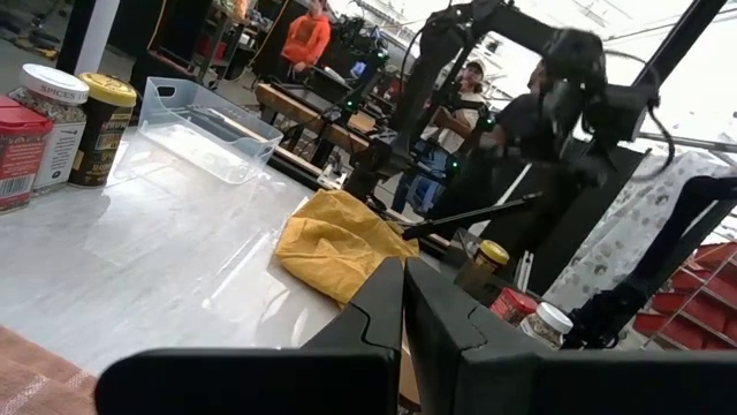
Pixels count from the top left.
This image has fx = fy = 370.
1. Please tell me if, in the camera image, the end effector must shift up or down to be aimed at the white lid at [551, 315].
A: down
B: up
A
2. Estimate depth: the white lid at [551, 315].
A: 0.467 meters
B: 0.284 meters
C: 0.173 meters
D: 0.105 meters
A
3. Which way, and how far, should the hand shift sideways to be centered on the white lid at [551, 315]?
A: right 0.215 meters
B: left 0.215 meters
A
